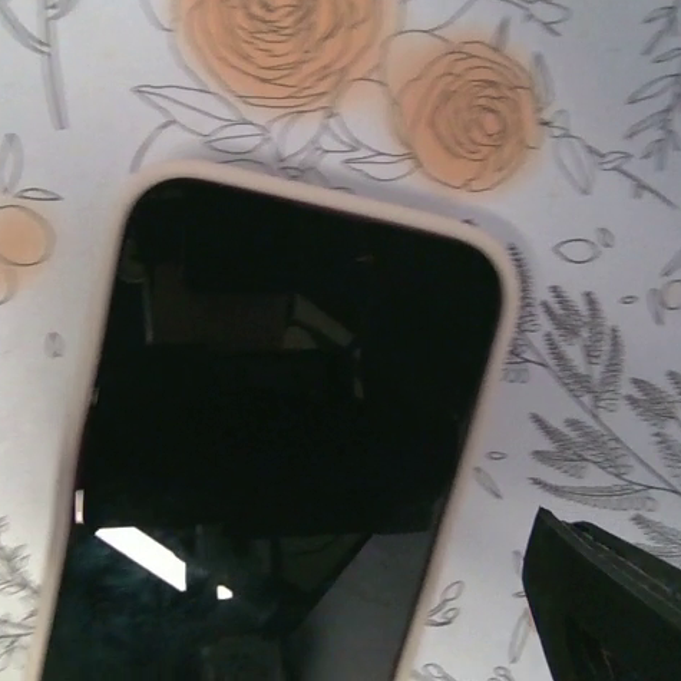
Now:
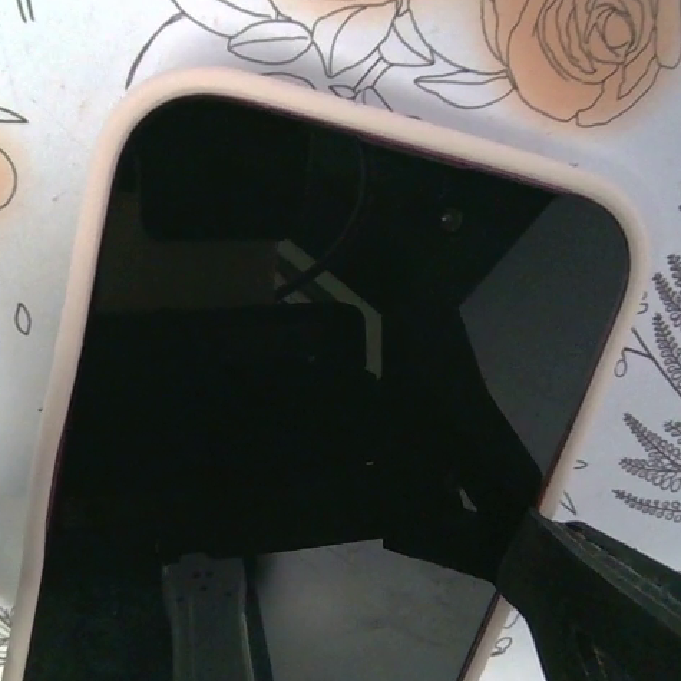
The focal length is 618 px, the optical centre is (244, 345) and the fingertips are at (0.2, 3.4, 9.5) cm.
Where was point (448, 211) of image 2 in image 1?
[365, 255]
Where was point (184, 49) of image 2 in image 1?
[173, 145]
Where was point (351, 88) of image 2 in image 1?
[297, 168]
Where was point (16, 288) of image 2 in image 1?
[49, 322]
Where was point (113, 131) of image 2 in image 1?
[122, 204]
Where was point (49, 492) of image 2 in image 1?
[70, 486]
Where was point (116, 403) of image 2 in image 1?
[124, 410]
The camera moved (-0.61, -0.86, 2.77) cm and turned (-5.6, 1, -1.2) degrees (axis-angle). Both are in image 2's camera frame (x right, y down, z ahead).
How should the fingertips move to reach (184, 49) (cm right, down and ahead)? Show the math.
In image 1: (173, 145)
Lens distortion: small
Without the rotation = (173, 145) rotated by (5.6, -1, 1.2) degrees = (164, 74)
Shift in y = 74 - 49 = 25 px
Pixels from centre = 74 - 345 = -271 px
Depth = (focal length * move down - pixels from centre * move ahead) / shift = (618 * (-0.86) - (-271) * 2.77) / 25 = (-531.48 - (-750.67)) / 25 = 219.19 / 25 = 8.8 cm
Right of the camera = (x - centre x) * depth / focal length = (184 - 244) * 8.8 / 618 = -0.9 cm
Down from the camera = (y - centre y) * depth / focal length = (49 - 345) * 8.8 / 618 = -4.2 cm
From the fingertips = (right, down, depth) - fingertips = (-0.9, -4.2, 8.8) - (0.2, 3.4, 9.5) = (-1.1, -7.6, -0.7) cm
Between the fingers? no
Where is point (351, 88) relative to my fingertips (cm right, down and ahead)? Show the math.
In image 1: (297, 168)
Lens distortion: small
Without the rotation = (297, 168) rotated by (5.6, -1, 1.2) degrees = (292, 102)
Shift in x = 292 - 351 = -59 px
Pixels from centre = 292 - 244 = 48 px
Depth = (focal length * move right - pixels from centre * move ahead) / shift = (618 * (-0.61) - 48 * 2.77) / (-59) = (-376.98 - 132.96) / (-59) = -509.94 / (-59) = 8.6 cm
Right of the camera = (x - centre x) * depth / focal length = (351 - 244) * 8.6 / 618 = 1.5 cm
Down from the camera = (y - centre y) * depth / focal length = (88 - 345) * 8.6 / 618 = -3.6 cm
From the fingertips = (right, down, depth) - fingertips = (1.5, -3.6, 8.6) - (0.2, 3.4, 9.5) = (1.3, -7.0, -0.9) cm
Between the fingers? no
